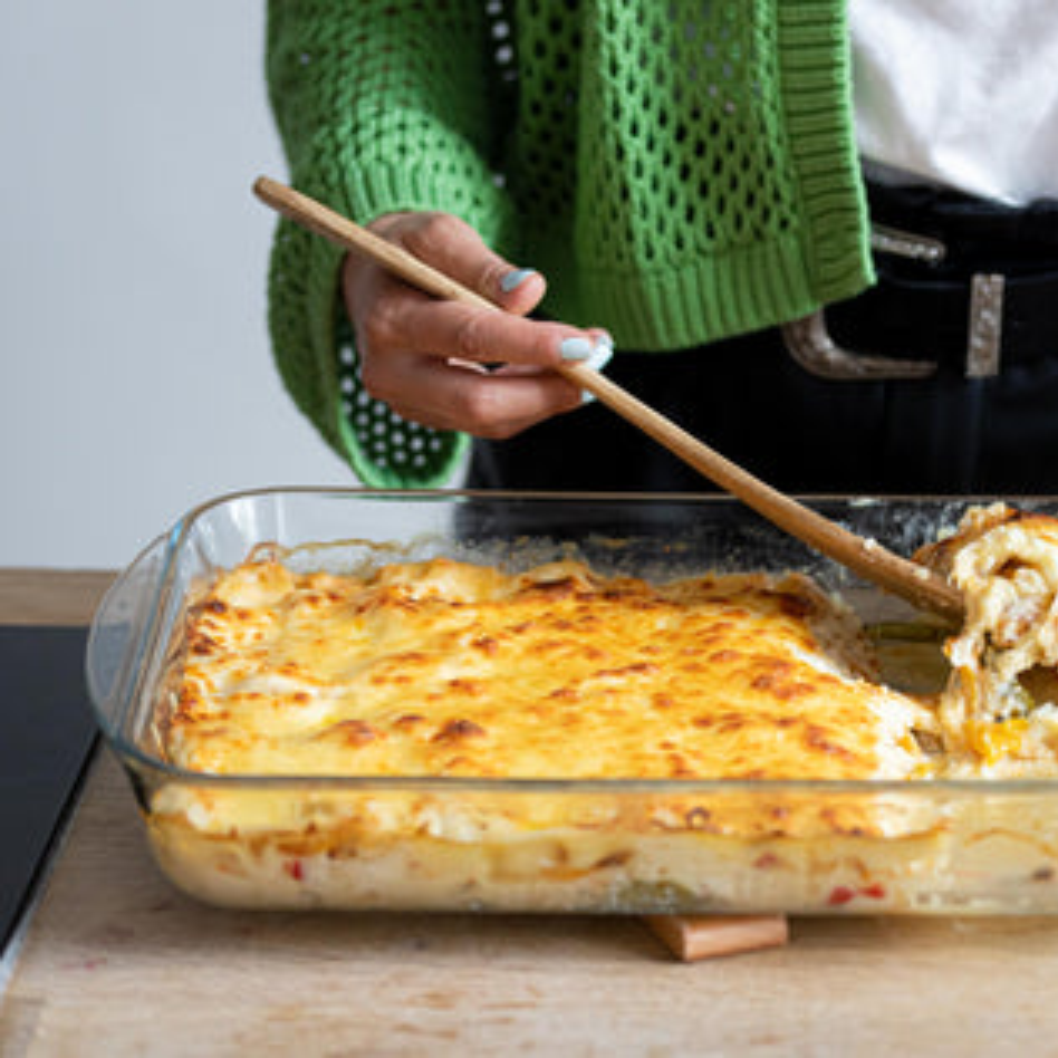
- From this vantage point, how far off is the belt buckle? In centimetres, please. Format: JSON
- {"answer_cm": 104.6}
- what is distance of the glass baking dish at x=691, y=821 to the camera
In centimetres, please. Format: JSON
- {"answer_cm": 81.4}
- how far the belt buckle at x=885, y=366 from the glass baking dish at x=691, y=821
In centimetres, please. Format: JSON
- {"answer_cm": 28.3}
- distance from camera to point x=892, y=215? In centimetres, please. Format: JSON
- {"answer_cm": 102.5}
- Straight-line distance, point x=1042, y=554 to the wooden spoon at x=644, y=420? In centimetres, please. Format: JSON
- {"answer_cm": 14.4}
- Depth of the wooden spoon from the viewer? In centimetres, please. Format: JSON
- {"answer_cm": 94.2}
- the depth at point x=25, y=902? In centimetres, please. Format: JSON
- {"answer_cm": 85.9}
